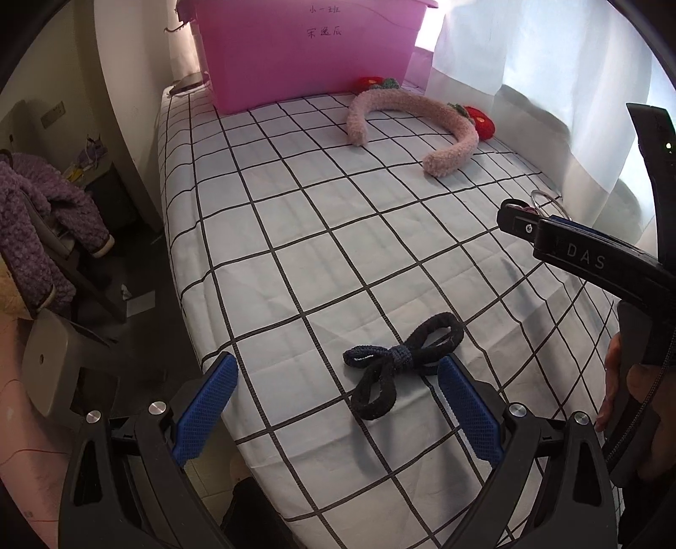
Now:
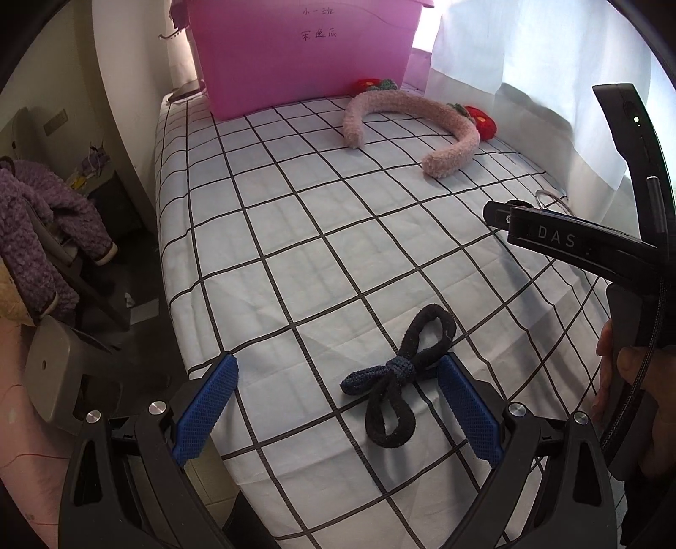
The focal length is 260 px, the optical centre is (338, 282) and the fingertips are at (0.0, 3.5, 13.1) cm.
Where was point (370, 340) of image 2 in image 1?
[375, 328]
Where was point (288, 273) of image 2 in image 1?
[297, 265]
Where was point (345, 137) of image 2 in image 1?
[349, 135]
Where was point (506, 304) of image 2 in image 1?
[500, 297]
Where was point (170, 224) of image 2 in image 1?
[178, 216]
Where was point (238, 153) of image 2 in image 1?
[244, 147]
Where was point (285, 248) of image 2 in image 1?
[294, 241]
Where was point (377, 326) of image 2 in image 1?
[381, 315]
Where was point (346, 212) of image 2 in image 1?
[351, 208]
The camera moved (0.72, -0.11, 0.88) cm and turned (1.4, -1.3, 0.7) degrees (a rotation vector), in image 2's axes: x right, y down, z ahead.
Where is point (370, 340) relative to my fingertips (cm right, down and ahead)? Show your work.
In image 1: (375, 328)
Lens distortion: small
Corrected for the turn = (375, 328) rotated by (-1.4, 1.3, -0.7) degrees = (382, 334)
Parallax in x = 382 - 370 = 12 px
Pixels from centre = 382 - 338 = 44 px
Depth = (focal length * move right - pixels from centre * move ahead) / parallax = (260 * 0.72 - 44 * 0.88) / 12 = (187.2 - 38.72) / 12 = 148.48 / 12 = 12.4 cm
Right of the camera = (x - centre x) * depth / focal length = (370 - 338) * 12.4 / 260 = 1.5 cm
Down from the camera = (y - centre y) * depth / focal length = (340 - 282) * 12.4 / 260 = 2.8 cm
From the fingertips = (right, down, depth) - fingertips = (1.5, 2.8, 12.4) - (0.0, 3.5, 13.1) = (1.5, -0.7, -0.7) cm
Between the fingers? yes
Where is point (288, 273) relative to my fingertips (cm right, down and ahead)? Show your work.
In image 1: (297, 265)
Lens distortion: small
Corrected for the turn = (297, 265) rotated by (-1.4, 1.3, -0.7) degrees = (303, 272)
Parallax in x = 303 - 288 = 15 px
Pixels from centre = 303 - 338 = -35 px
Depth = (focal length * move right - pixels from centre * move ahead) / parallax = (260 * 0.72 - (-35) * 0.88) / 15 = (187.2 - (-30.8)) / 15 = 218 / 15 = 14.5 cm
Right of the camera = (x - centre x) * depth / focal length = (288 - 338) * 14.5 / 260 = -2.8 cm
Down from the camera = (y - centre y) * depth / focal length = (273 - 282) * 14.5 / 260 = -0.5 cm
From the fingertips = (right, down, depth) - fingertips = (-2.8, -0.5, 14.5) - (0.0, 3.5, 13.1) = (-2.8, -4.0, 1.4) cm
Between the fingers? no
